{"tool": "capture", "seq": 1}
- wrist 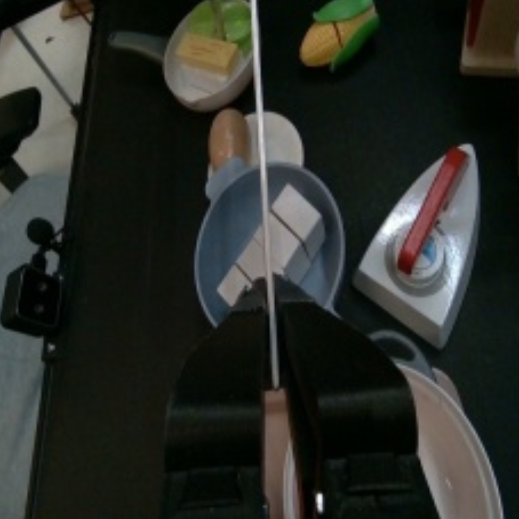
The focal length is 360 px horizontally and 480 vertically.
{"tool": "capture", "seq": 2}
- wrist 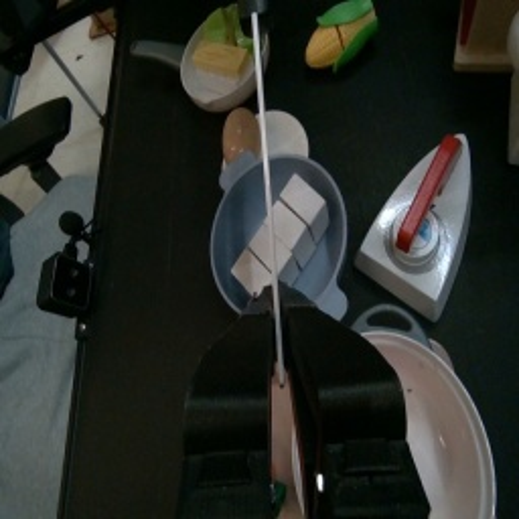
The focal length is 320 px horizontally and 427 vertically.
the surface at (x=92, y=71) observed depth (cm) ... 146.9
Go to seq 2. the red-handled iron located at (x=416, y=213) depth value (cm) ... 24.6
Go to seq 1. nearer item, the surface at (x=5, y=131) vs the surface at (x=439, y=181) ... surface at (x=439, y=181)
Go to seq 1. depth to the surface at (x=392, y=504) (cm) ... 6.8
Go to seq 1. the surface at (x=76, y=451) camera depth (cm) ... 34.6
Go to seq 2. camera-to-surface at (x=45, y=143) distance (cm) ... 57.2
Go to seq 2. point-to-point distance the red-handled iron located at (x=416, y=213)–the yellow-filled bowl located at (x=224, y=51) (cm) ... 29.9
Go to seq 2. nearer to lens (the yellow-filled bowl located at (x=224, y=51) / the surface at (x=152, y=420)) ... surface at (x=152, y=420)
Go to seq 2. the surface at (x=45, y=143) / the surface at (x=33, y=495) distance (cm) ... 43.1
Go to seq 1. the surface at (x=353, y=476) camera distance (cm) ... 7.2
